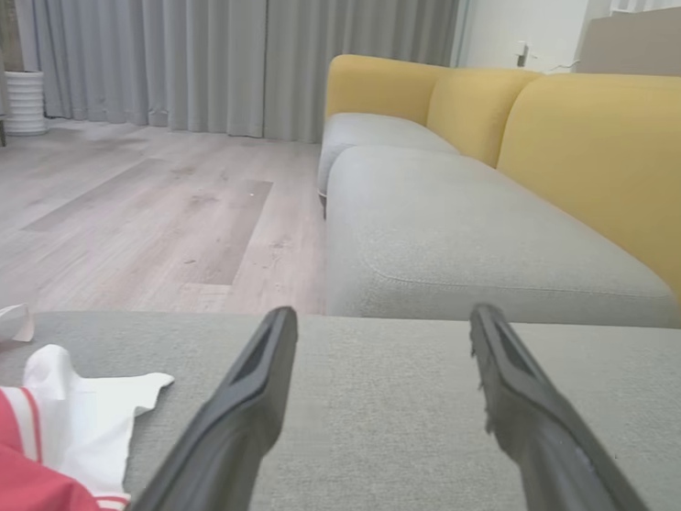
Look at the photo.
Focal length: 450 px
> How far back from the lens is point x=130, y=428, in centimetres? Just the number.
28.0
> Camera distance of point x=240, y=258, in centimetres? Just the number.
149.2
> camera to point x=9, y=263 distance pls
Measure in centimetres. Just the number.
132.4
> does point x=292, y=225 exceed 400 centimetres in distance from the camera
No.
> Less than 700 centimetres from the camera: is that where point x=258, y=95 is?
Yes.
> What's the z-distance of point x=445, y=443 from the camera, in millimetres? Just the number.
287
